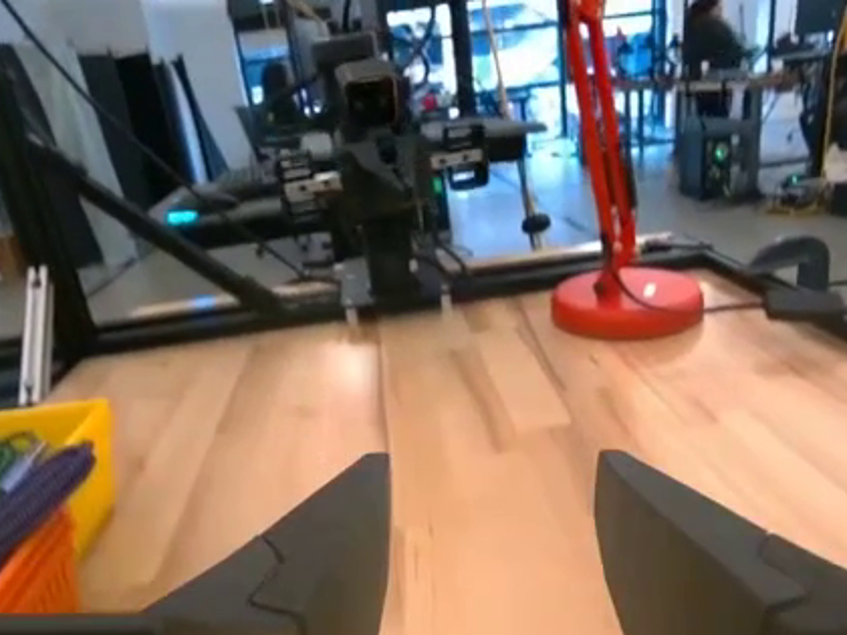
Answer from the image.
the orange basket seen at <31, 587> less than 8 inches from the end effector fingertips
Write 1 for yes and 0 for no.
0
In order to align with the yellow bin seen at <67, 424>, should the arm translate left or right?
left
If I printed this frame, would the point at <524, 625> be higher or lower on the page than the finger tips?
lower
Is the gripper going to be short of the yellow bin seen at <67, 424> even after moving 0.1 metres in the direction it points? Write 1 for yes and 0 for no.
1
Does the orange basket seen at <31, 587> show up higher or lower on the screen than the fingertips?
lower
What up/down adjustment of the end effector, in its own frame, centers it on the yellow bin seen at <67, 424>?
down by 5.0 inches
